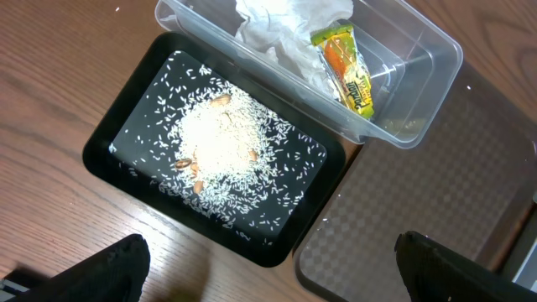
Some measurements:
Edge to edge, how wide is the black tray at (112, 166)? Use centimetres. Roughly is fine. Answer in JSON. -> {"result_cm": 21}
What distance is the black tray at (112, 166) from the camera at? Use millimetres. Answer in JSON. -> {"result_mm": 335}
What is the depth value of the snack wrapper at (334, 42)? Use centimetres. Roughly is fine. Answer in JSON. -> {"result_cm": 33}
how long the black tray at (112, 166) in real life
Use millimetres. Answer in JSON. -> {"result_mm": 297}
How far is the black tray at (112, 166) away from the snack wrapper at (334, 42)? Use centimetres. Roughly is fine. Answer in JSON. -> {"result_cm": 31}
